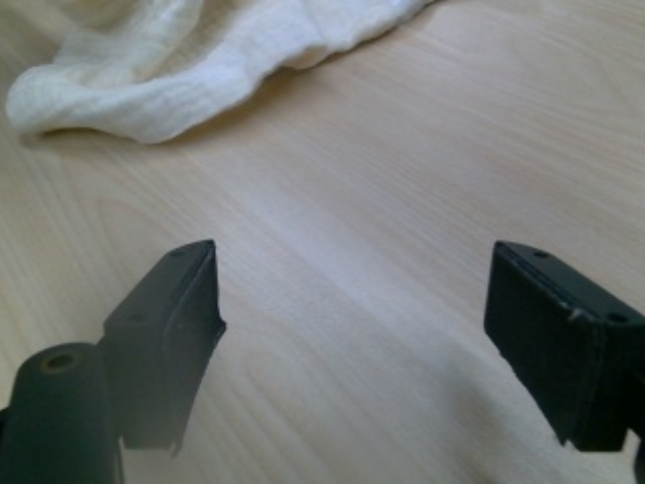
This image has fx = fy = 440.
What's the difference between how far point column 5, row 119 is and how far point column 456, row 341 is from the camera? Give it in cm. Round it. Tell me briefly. Around 8 cm, I think.
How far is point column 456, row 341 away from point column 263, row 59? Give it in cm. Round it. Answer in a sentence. I get 14 cm.
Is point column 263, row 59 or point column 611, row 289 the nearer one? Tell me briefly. Looks like point column 611, row 289.
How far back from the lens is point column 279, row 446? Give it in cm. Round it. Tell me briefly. About 12 cm.
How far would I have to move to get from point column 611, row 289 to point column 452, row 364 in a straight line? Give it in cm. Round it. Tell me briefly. About 5 cm.
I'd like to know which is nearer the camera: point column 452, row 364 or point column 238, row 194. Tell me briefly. Point column 452, row 364.
